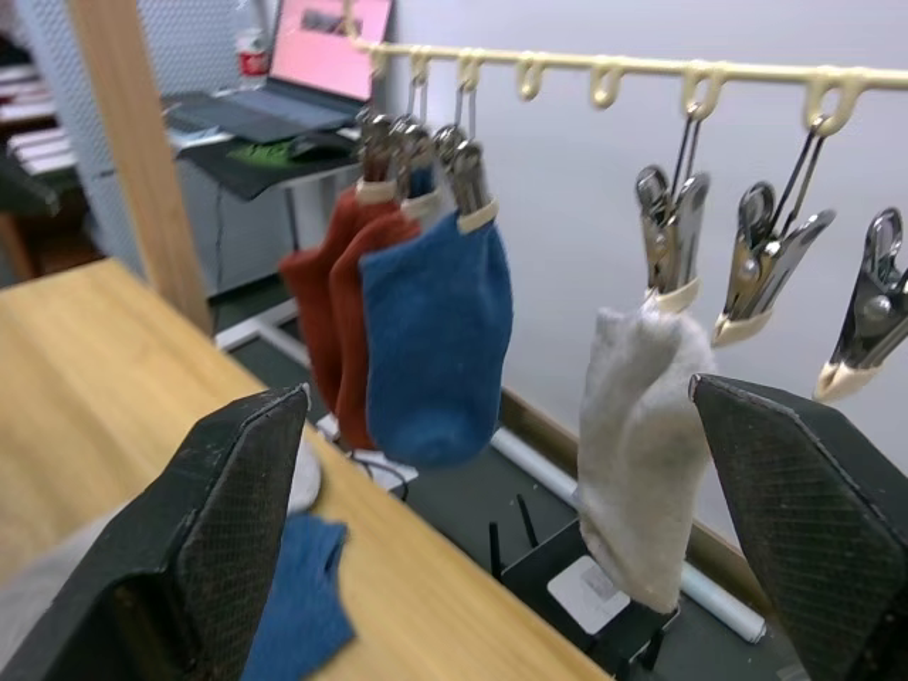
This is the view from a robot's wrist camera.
1. If this scene were split into depth-ordered layers for compositing, would the layer for the blue sock at x=436, y=290 sit above the layer for the silver clip?
no
2. After rotating the photo 90 degrees clockwise, is the blue sock at x=436, y=290 lower or higher than the silver clip?
higher
3. Adding atmospheric haze in post, where far objects fade toward gray, which of the silver clip or the blue sock at x=436, y=290 would fade more toward gray?
the blue sock
4. Which way should I push the blue sock at x=436, y=290 to get it farther from the silver clip: right or left, from the camera's view?
left
